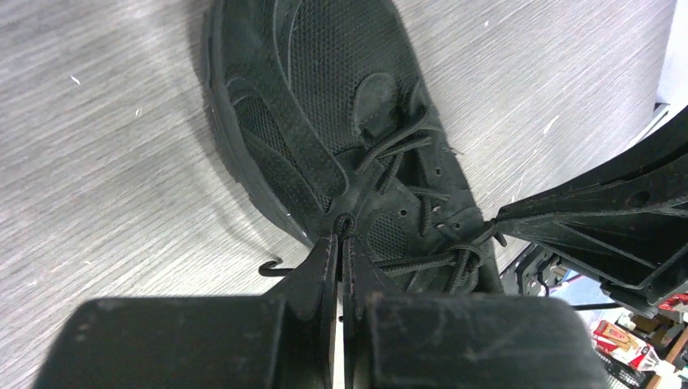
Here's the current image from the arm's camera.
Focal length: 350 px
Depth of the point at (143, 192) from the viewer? 17.4 cm
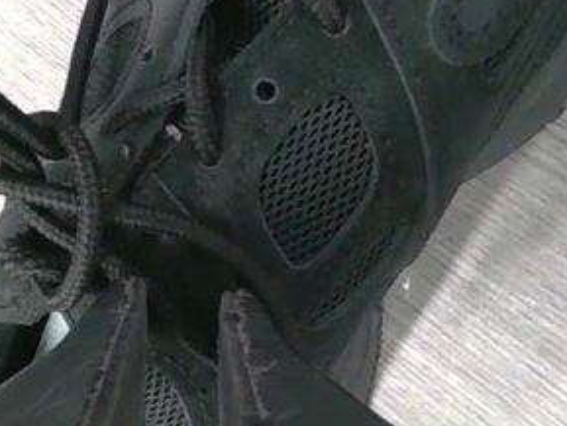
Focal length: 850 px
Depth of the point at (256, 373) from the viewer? 9.7 cm
